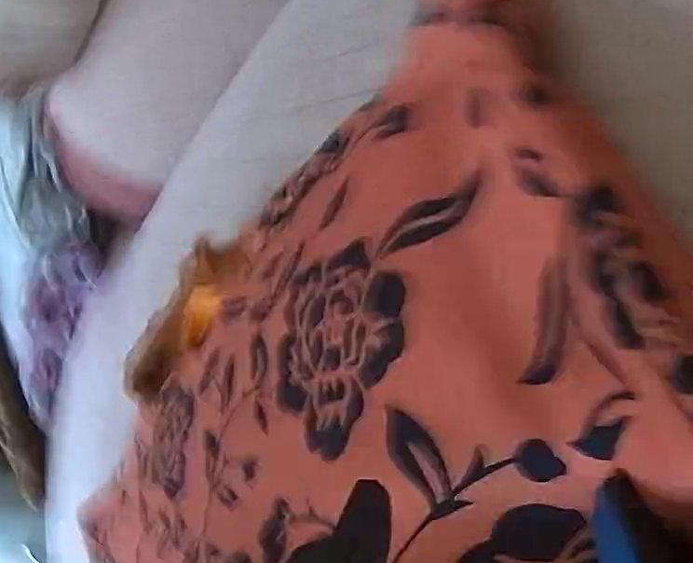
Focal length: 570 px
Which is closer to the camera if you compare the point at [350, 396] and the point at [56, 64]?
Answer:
The point at [350, 396]
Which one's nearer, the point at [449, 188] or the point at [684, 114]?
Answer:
The point at [684, 114]
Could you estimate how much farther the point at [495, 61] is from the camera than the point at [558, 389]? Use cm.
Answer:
About 5.4 centimeters
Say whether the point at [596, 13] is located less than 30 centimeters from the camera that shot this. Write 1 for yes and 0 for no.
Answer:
1
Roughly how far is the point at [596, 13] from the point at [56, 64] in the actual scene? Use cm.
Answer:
About 65.7 centimeters
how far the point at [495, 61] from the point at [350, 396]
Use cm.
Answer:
About 12.5 centimeters
